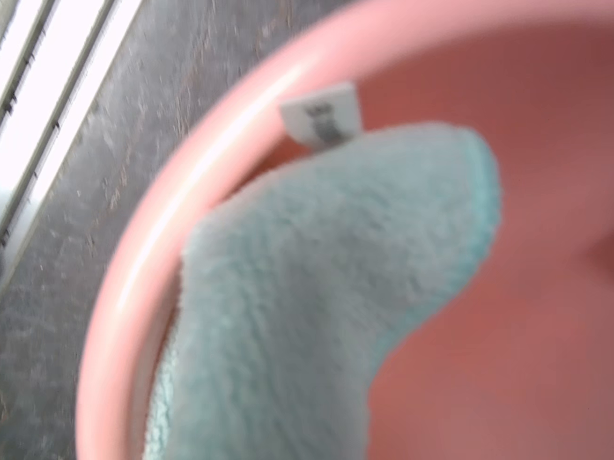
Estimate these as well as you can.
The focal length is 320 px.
Between point (151, 159) and point (201, 215), the lens is nearest to point (201, 215).
From the lens, point (194, 105) is about 21.7 centimeters away.
In the comparison between point (38, 434) and point (74, 98), the closer to the camera is point (74, 98).
Point (194, 32) is at a depth of 20.7 centimeters.
In this image, the depth of point (199, 61) is roughly 21.2 centimeters.
Between point (194, 105) and point (194, 32), the distance is 4.2 centimeters.
